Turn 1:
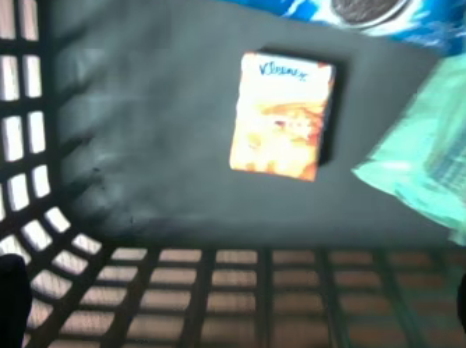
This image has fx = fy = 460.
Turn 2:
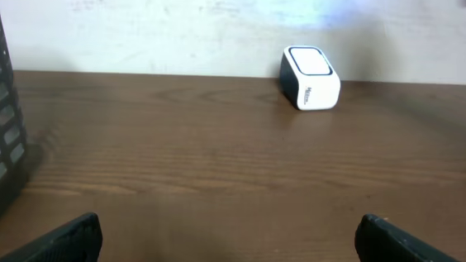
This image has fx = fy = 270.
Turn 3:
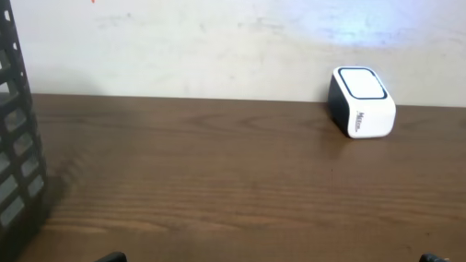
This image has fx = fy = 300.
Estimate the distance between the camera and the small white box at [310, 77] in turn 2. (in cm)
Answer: That's 48.8 cm.
